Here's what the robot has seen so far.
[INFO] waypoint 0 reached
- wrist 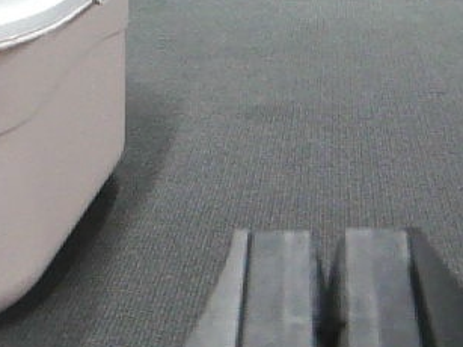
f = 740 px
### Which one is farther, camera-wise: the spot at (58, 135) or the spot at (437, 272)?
spot at (58, 135)

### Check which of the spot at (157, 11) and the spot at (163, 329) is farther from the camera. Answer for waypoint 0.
spot at (157, 11)

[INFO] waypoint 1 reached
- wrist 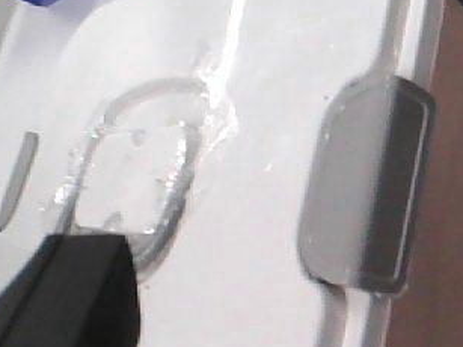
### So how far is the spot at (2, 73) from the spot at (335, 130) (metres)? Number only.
1.110

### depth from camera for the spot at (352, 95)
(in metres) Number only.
0.230

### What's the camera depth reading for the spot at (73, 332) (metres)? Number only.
0.088

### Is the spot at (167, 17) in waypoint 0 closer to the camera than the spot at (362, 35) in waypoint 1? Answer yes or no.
No

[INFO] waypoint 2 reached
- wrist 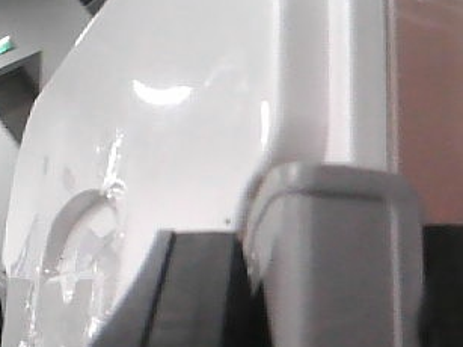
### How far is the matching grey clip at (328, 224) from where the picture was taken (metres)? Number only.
0.098

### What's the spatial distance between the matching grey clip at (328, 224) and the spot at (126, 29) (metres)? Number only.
0.166

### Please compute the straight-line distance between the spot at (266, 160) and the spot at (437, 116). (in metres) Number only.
0.041

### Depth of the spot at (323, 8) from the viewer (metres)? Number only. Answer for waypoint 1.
0.260

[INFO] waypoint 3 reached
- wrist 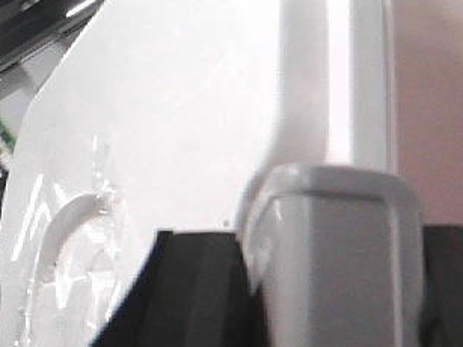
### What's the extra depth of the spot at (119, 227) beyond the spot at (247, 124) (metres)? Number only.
0.058

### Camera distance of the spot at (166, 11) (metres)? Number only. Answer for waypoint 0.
0.784

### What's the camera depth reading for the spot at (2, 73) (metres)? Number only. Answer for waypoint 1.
1.254

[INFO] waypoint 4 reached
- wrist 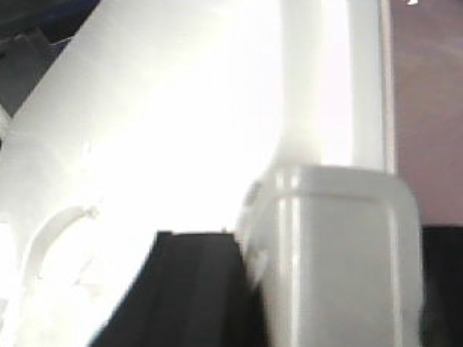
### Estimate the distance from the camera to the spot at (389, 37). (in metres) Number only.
0.118

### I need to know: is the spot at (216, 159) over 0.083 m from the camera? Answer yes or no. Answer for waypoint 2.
Yes

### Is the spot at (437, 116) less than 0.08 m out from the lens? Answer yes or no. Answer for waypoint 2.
No

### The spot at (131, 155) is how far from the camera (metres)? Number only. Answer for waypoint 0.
0.484

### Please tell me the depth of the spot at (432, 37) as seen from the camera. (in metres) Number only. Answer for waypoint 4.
0.151

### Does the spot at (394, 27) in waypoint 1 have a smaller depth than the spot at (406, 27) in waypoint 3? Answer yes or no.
No

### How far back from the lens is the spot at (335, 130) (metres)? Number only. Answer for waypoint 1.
0.229

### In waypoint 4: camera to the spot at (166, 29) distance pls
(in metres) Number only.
0.164

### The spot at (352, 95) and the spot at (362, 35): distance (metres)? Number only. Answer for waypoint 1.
0.022

